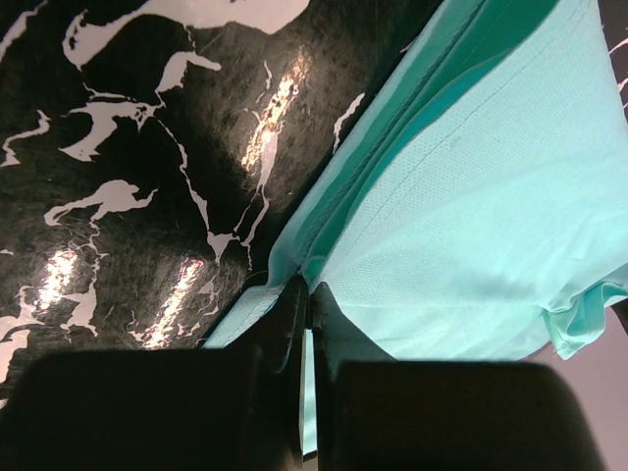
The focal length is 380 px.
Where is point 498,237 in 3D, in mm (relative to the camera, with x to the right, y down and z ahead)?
(102, -1, 212)

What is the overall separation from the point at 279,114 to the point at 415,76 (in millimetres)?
43

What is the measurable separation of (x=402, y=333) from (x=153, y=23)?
0.706 feet

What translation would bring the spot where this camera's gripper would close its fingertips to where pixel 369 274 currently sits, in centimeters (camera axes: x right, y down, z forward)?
(2.5, -0.4, 1.6)

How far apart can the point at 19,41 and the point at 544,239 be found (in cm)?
27.5

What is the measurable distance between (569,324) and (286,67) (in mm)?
428

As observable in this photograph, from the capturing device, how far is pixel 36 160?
7.6 cm

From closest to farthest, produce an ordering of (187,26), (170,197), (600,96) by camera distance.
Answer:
(187,26)
(170,197)
(600,96)

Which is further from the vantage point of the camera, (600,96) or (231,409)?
(600,96)

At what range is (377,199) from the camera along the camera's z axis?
129mm

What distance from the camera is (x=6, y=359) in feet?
0.346

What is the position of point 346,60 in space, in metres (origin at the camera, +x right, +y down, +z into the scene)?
(0.008, -0.045, 0.095)

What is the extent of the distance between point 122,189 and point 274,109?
0.134 ft

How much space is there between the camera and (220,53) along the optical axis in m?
0.079

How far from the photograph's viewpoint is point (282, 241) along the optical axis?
0.129 m

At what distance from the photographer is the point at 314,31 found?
3.39 inches

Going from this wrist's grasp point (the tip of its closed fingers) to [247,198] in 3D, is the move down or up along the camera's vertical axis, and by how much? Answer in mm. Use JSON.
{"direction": "up", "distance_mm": 31}

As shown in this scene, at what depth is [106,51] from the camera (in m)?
0.069

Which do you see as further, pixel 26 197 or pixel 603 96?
pixel 603 96

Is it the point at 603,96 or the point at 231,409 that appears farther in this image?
the point at 603,96

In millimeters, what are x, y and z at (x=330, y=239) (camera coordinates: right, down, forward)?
(5, 0, 132)

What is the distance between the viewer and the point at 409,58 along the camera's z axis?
0.104 meters

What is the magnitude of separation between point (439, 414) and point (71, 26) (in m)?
0.079

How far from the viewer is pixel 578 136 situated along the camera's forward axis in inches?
6.78

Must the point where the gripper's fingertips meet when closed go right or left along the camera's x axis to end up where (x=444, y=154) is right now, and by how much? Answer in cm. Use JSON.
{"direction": "right", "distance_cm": 4.6}

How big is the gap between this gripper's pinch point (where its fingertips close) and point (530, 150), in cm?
10.9

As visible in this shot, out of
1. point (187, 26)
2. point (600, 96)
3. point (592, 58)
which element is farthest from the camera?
point (600, 96)
